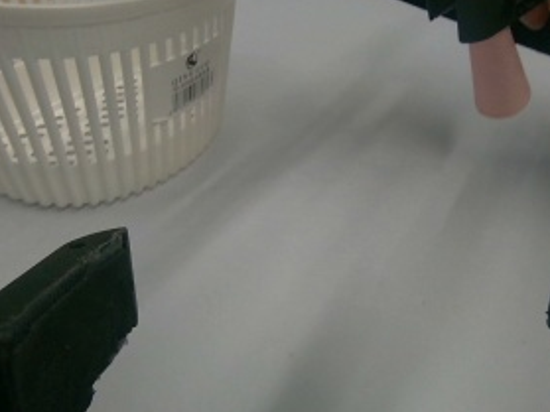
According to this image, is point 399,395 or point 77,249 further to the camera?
point 399,395

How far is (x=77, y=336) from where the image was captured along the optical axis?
0.070m

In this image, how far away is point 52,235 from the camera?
0.207 m

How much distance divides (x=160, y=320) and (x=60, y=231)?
6.9 centimetres

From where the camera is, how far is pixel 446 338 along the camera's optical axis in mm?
195

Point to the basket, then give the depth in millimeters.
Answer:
[64, 87], 166 millimeters

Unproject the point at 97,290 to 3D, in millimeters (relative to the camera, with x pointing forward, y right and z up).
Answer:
(76, -31, -15)

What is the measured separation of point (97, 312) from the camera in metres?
0.076

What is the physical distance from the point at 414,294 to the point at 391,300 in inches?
0.54

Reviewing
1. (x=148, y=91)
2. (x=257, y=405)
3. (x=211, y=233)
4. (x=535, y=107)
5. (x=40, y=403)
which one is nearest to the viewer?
(x=40, y=403)

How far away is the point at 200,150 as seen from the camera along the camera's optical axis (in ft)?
0.827

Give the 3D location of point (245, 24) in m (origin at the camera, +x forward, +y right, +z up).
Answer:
(0.396, -0.026, 0.166)

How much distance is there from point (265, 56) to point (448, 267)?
23.2cm

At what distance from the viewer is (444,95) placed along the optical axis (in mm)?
355

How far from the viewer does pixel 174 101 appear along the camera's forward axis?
0.204 meters

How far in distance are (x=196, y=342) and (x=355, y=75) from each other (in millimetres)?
265

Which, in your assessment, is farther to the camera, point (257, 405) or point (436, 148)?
point (436, 148)

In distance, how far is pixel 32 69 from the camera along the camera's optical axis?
0.158 metres
